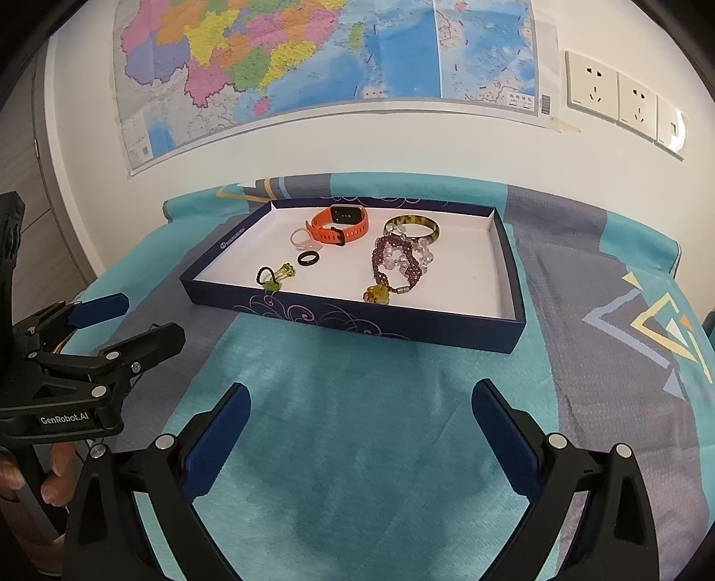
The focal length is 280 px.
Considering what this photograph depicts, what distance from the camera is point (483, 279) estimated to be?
0.746ft

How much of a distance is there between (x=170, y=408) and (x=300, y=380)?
104mm

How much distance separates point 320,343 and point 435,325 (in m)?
0.081

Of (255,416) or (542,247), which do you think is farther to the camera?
(542,247)

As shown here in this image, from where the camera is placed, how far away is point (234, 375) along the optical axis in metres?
0.178

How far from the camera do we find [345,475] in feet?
0.406

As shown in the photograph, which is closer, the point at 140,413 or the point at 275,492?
the point at 275,492

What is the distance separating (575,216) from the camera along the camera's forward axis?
0.282 m

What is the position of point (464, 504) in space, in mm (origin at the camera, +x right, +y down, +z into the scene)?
(52, 97, 103)

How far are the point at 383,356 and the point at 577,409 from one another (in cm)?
13.9

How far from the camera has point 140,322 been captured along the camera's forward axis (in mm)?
232

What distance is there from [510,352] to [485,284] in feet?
0.254

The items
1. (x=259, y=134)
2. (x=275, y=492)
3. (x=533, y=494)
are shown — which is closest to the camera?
(x=533, y=494)

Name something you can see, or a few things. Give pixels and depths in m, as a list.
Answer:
- shallow box [358, 322]: 0.189 m

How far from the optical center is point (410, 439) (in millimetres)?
136

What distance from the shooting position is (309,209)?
342mm

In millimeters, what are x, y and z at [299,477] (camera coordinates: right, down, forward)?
(-32, 90, 124)

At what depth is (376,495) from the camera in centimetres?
11.4
